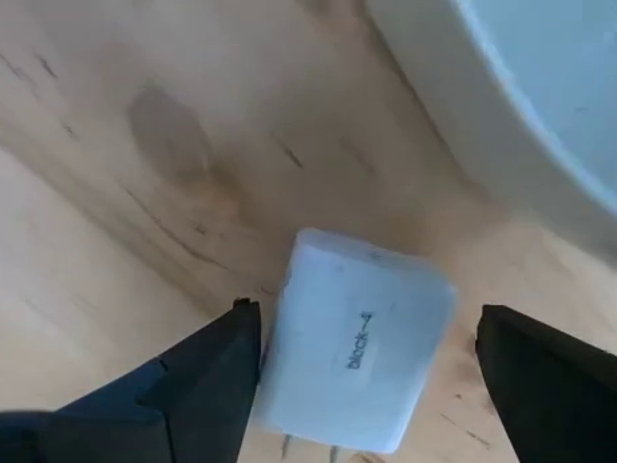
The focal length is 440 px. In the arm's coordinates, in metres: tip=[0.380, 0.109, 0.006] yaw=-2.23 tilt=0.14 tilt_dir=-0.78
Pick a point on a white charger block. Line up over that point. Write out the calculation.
White charger block: pixel (354, 340)
Spot straight below the gripper: (375, 317)
Gap right in the image ≈ -0.006 m
Gap up in the image ≈ -0.001 m
Image right, in the arm's axes = (cos(yaw), sin(yaw)) = (cos(-2.23), sin(-2.23)) = (-0.612, -0.790)
Image up, in the arm's axes = (-sin(yaw), cos(yaw)) = (0.790, -0.612)
Move = gap right × image right + gap up × image up = -0.006 × (-0.612, -0.790) + (-0.001) × (0.790, -0.612) = (0.003, 0.005) m
New position = tip + move = (0.380, 0.109) + (0.003, 0.005) = (0.383, 0.114) m
Distance to move = √(0.003² + 0.005²) = 0.006 m
Lined up to begin with (within 0.02 m)? 0.006 < 0.02, so yes
